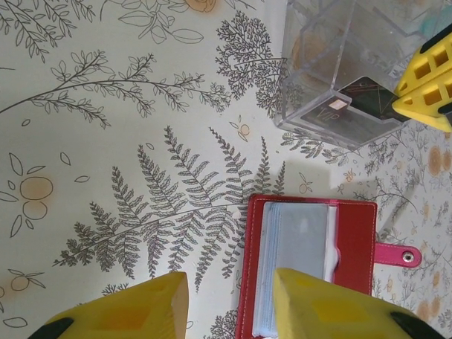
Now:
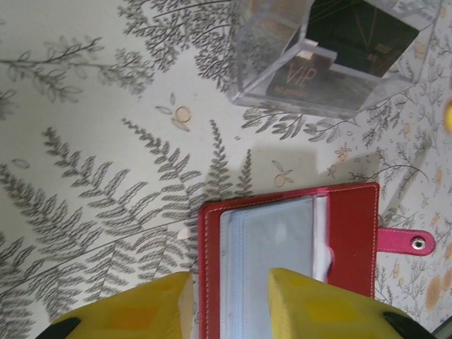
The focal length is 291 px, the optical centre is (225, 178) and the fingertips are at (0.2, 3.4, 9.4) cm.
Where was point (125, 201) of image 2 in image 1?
[203, 183]
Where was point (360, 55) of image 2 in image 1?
[366, 103]
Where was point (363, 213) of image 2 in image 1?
[364, 226]
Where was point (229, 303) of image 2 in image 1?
[264, 273]
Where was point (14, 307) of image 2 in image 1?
[131, 242]
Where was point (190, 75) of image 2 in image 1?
[252, 104]
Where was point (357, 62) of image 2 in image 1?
[365, 107]
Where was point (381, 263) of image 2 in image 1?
[377, 275]
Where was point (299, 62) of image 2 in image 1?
[327, 102]
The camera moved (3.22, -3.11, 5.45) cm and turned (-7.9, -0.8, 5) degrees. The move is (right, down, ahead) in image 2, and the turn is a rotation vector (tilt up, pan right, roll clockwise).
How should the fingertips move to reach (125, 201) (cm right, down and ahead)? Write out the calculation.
Match in image 1: (203, 183)
Lens distortion: small
With the camera's turn undone = (203, 183) rotated by (7.9, 0.8, -5) degrees = (206, 145)
Shift in x = 206 - 125 = 81 px
Pixels from centre = 206 - 225 = -19 px
Depth = (focal length * move right - pixels from centre * move ahead) / shift = (291 * 3.22 - (-19) * 5.45) / 81 = (937.02 - (-103.55)) / 81 = 1040.57 / 81 = 12.8 cm
Right of the camera = (x - centre x) * depth / focal length = (125 - 225) * 12.8 / 291 = -4.4 cm
Down from the camera = (y - centre y) * depth / focal length = (201 - 178) * 12.8 / 291 = 1.0 cm
From the fingertips = (right, down, depth) - fingertips = (-4.4, 1.0, 12.8) - (0.2, 3.4, 9.4) = (-4.6, -2.4, 3.4) cm
Would the fingertips close on that exact spot? no
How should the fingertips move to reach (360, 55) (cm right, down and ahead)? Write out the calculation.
Match in image 1: (366, 103)
Lens distortion: small
With the camera's turn undone = (366, 103) rotated by (7.9, 0.8, -5) degrees = (369, 44)
Shift in y = 44 - 55 = -11 px
Pixels from centre = 44 - 178 = -134 px
Depth = (focal length * move down - pixels from centre * move ahead) / shift = (291 * (-3.11) - (-134) * 5.45) / (-11) = (-905.01 - (-730.3)) / (-11) = -174.71 / (-11) = 15.9 cm
Right of the camera = (x - centre x) * depth / focal length = (360 - 225) * 15.9 / 291 = 7.4 cm
Down from the camera = (y - centre y) * depth / focal length = (55 - 178) * 15.9 / 291 = -6.7 cm
From the fingertips = (right, down, depth) - fingertips = (7.4, -6.7, 15.9) - (0.2, 3.4, 9.4) = (7.2, -10.1, 6.5) cm
Would the fingertips close on that exact spot? no
